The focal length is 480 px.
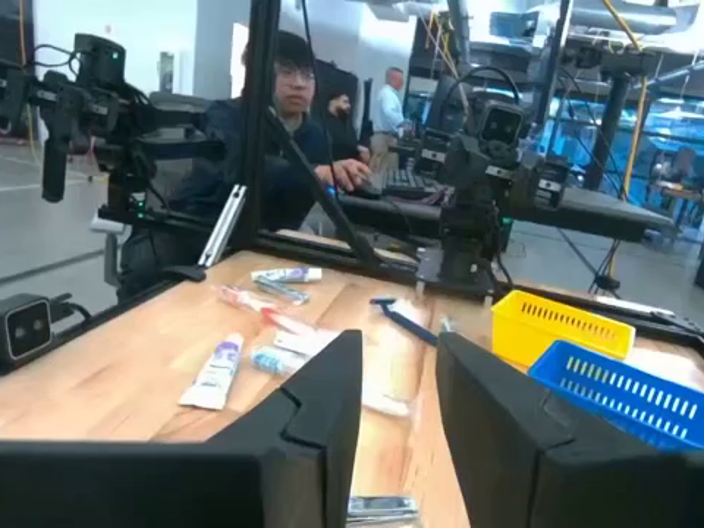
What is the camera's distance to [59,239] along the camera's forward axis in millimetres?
2947

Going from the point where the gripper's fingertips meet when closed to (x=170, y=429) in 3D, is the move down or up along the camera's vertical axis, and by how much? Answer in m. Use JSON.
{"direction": "down", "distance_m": 0.106}

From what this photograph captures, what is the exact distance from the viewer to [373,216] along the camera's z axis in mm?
1074

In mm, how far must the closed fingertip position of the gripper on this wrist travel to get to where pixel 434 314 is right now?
566

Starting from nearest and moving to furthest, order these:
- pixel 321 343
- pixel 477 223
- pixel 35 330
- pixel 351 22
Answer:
pixel 35 330
pixel 321 343
pixel 477 223
pixel 351 22

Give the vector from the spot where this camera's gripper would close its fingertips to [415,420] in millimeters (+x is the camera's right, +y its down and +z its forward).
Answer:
(44, 120, 313)

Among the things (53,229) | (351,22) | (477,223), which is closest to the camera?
(477,223)

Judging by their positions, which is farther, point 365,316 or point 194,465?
point 365,316

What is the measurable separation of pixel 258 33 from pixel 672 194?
15.489 ft

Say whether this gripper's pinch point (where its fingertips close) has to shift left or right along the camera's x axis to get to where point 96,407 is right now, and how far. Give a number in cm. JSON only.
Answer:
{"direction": "left", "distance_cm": 21.3}

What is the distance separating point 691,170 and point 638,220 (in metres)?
4.188

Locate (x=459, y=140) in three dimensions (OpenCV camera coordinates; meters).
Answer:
(0.126, -0.144, 0.555)

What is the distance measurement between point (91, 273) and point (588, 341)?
2.590 m

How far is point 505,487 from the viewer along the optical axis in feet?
0.223

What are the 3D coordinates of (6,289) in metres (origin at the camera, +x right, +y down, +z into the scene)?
(-1.596, 0.119, 2.226)

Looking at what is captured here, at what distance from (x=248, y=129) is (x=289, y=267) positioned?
225 mm

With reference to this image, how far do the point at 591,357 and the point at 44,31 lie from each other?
197.09 inches

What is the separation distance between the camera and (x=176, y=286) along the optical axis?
62.1 cm

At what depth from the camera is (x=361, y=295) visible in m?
0.691

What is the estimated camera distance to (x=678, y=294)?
4.067 m

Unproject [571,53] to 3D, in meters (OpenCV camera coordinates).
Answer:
(0.563, -0.540, 1.207)

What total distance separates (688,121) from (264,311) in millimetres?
4961

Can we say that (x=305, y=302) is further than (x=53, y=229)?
No

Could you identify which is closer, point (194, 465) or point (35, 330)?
point (194, 465)

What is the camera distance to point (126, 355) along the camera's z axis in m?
0.449

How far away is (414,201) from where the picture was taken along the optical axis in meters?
1.111

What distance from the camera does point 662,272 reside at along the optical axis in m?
4.703
